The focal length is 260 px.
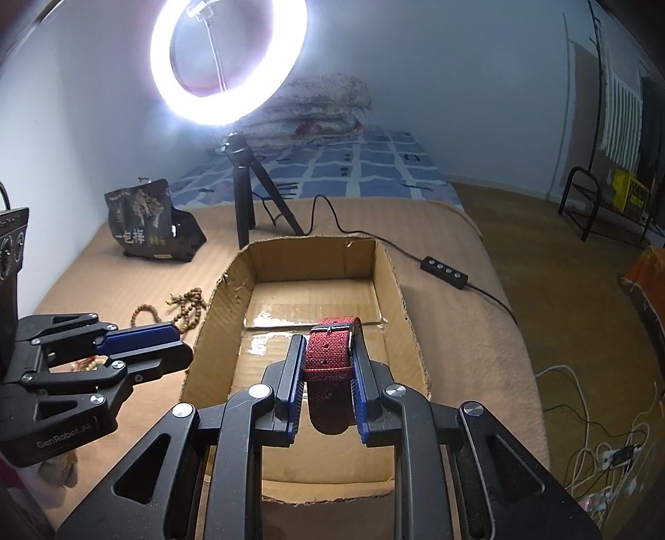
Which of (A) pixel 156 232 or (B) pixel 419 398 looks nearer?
(B) pixel 419 398

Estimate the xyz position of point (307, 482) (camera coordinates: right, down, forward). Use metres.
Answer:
(-0.015, 0.162, 0.152)

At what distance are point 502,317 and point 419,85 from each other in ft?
4.702

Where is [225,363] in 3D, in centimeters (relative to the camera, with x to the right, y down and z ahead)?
(-9.8, 8.4, 22.4)

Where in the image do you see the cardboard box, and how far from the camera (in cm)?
[395, 293], 23.3 cm

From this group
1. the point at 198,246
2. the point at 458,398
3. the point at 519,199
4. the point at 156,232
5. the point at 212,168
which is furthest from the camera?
the point at 519,199

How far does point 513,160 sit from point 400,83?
88.6 centimetres

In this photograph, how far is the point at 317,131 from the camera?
95.1cm

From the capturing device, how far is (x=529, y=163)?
1.196m

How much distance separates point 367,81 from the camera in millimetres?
1122

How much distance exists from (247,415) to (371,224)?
1.339 feet

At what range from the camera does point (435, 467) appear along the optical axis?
4.5cm

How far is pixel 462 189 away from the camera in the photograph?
4.463ft

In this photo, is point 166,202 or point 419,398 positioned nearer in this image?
point 419,398

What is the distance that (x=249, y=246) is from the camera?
0.975 feet

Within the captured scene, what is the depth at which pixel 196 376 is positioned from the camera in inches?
7.00

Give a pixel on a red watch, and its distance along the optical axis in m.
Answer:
(331, 353), 0.102 m

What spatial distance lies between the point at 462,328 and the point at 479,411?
0.739 ft

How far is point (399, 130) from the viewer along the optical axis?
1.293 metres
